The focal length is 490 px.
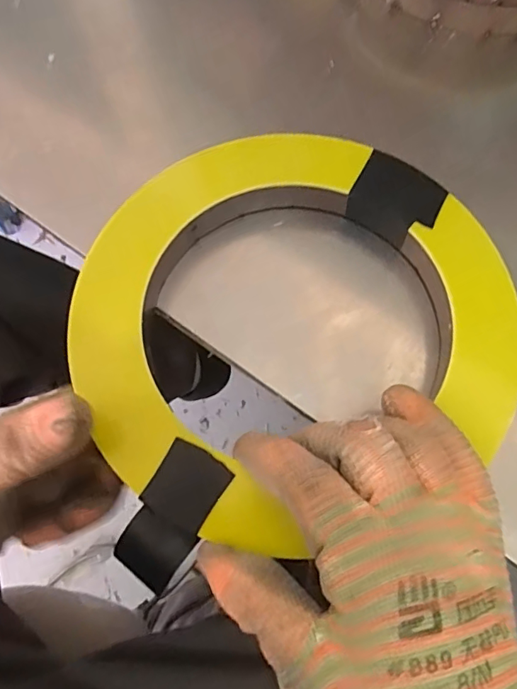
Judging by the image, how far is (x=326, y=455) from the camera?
0.19m

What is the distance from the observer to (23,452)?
19.7 centimetres

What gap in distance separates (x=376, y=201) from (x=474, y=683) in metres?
0.22

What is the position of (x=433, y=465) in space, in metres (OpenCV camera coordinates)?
(0.066, 0.045, 0.181)

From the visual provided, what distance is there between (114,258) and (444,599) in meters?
0.20

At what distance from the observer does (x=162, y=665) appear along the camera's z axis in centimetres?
37.3

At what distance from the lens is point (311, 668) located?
0.16 metres

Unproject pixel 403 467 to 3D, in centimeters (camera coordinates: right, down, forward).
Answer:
(5.3, 4.4, 17.5)

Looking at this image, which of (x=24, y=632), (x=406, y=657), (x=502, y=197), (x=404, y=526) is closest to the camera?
(x=406, y=657)

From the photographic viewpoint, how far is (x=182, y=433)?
215mm

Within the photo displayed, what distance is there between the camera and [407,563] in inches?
6.03

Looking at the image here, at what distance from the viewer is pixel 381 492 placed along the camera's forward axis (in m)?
0.17

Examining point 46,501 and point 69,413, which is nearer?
point 69,413

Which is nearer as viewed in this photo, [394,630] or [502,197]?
[394,630]

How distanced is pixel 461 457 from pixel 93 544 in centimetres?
86.1

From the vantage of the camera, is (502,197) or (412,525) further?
(502,197)

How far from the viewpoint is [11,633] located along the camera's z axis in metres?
0.34

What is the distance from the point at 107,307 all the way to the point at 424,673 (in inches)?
7.69

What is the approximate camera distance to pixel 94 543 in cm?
89.8

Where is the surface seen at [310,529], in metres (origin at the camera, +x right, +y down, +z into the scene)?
(0.018, 0.063, 0.167)

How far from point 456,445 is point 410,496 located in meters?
0.04

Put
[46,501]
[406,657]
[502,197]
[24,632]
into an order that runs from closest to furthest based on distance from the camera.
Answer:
[406,657] < [46,501] < [24,632] < [502,197]

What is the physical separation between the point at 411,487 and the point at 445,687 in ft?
0.19
